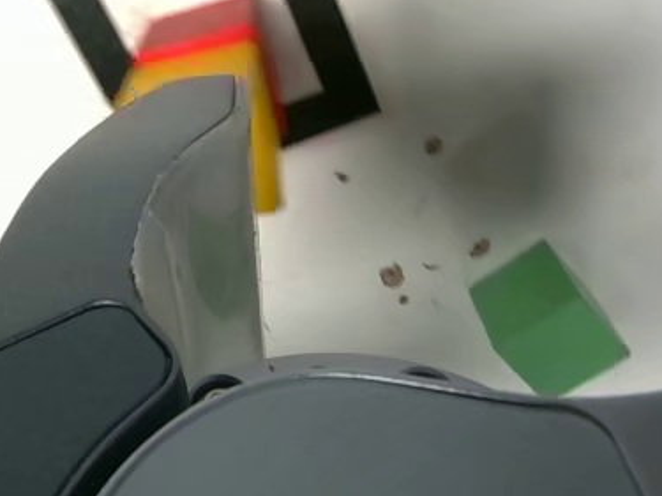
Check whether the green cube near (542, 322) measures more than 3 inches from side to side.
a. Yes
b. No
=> b. No
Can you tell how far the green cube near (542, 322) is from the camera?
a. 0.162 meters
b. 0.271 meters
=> b. 0.271 meters
